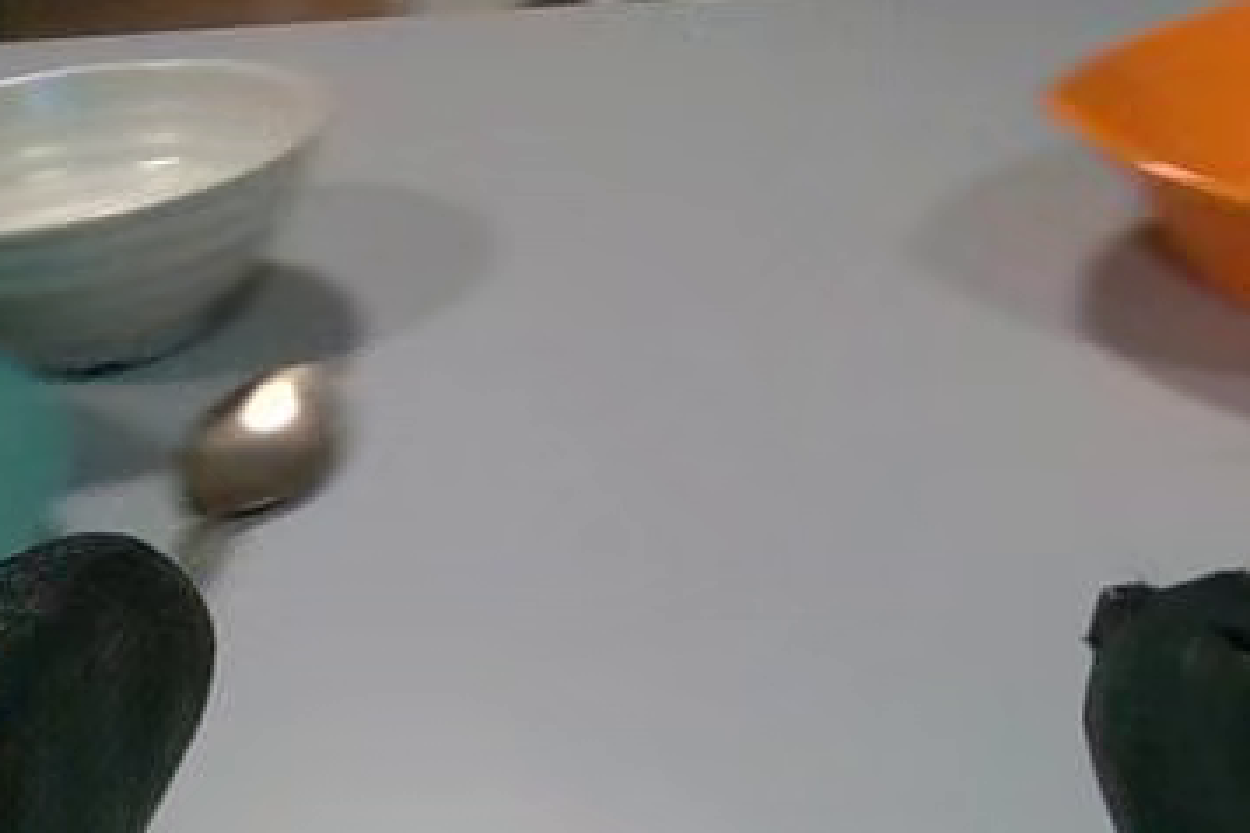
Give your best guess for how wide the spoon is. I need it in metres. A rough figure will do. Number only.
0.03
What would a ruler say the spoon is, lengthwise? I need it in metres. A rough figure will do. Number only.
0.05
